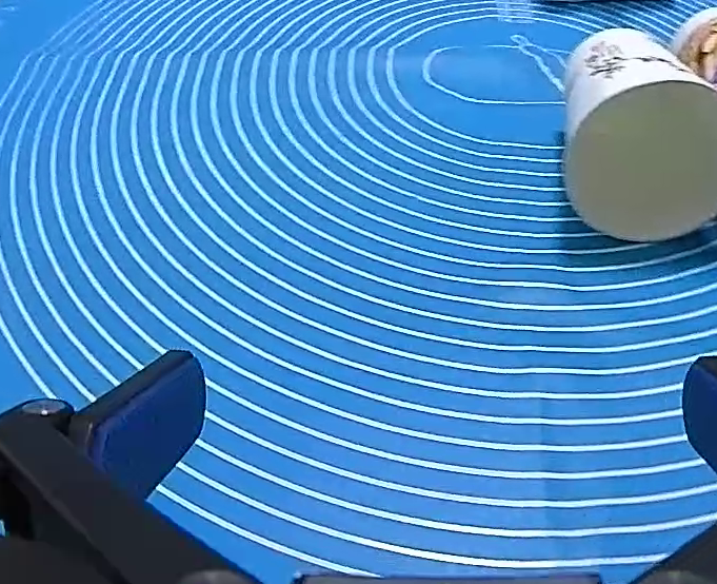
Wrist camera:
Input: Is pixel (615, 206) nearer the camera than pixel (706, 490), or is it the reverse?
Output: pixel (706, 490)
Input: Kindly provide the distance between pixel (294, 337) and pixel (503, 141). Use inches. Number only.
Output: 5.5
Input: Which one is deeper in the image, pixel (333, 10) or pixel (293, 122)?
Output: pixel (333, 10)
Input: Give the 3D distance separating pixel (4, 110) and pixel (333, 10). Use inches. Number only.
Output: 7.7
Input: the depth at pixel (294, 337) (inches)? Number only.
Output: 10.2
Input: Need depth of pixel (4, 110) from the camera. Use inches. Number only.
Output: 14.4
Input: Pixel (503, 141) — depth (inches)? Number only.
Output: 13.3
